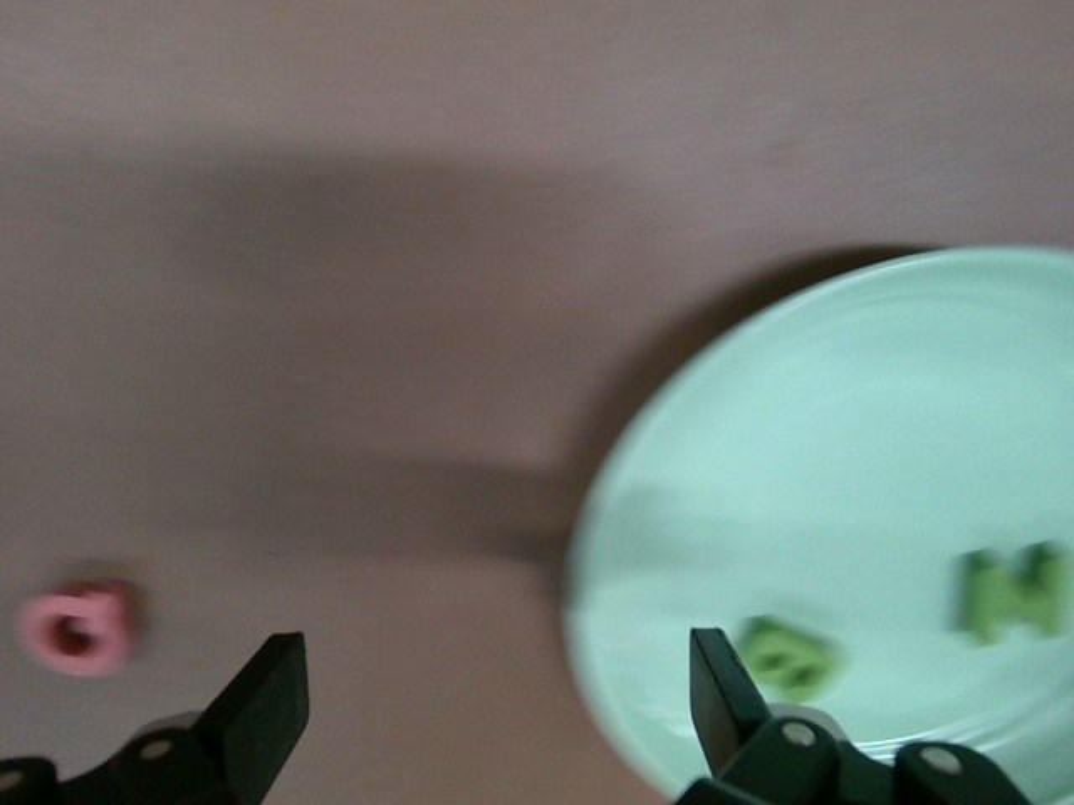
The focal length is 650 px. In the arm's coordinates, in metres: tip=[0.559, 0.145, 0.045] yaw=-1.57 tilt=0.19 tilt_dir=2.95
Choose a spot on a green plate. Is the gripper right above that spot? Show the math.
Green plate: pixel (838, 436)
Where the gripper would land: (510, 547)
Error right in the picture ≈ 0.097 m
Error up in the picture ≈ 0.040 m
Picture right, in the arm's axes = (cos(yaw), sin(yaw)) = (cos(-1.57), sin(-1.57)) = (0.001, -1.000)
Picture up, in the arm's axes = (-sin(yaw), cos(yaw)) = (1.000, 0.001)
Move = error right × picture right + error up × picture up = 0.097 × (0.001, -1.000) + 0.040 × (1.000, 0.001) = (0.040, -0.097) m
Goal = tip + move = (0.559, 0.145) + (0.040, -0.097) = (0.599, 0.048) m
Distance to move = √(0.040² + (-0.097)²) = 0.105 m
Lined up (within 0.02 m)? 0.105 ≥ 0.02, so no
